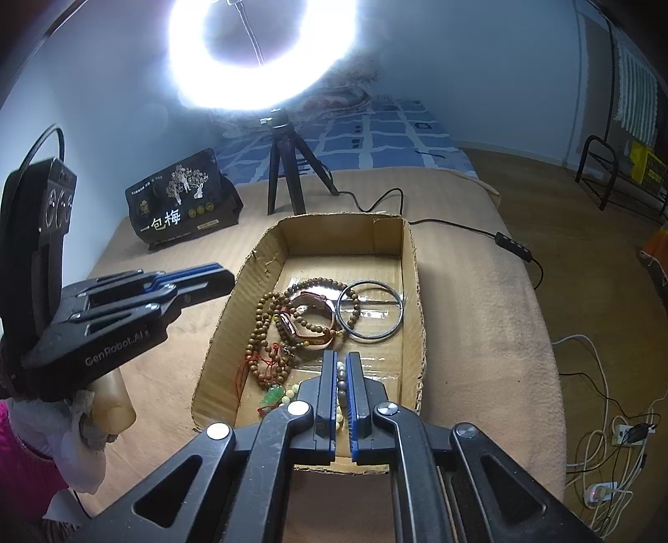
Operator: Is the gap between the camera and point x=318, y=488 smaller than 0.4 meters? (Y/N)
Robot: Y
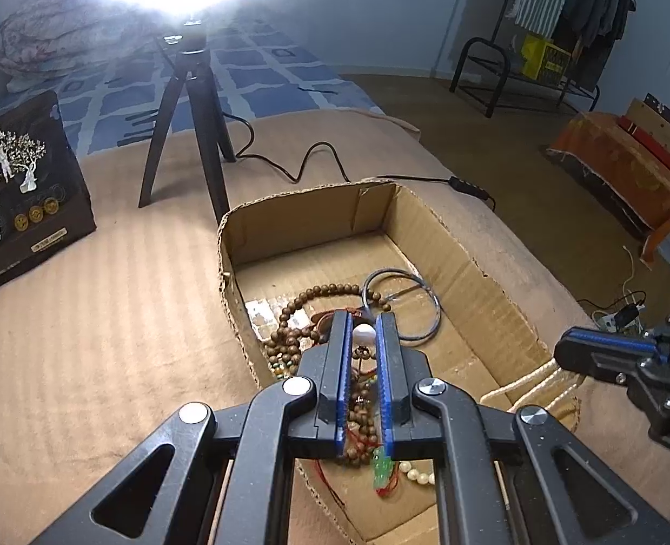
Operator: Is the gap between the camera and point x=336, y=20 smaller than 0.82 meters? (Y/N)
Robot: N
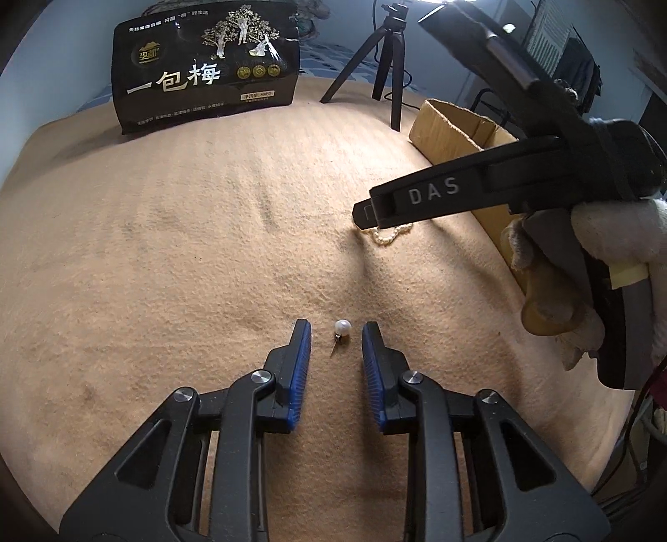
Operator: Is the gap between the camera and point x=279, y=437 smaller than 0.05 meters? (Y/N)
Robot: N
